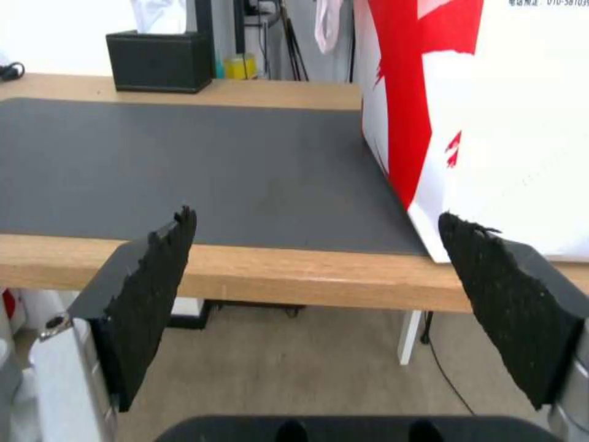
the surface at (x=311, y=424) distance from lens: 2 inches
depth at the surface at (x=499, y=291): 4 inches
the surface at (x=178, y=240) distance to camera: 5 inches
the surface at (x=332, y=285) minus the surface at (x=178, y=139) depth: -10 inches
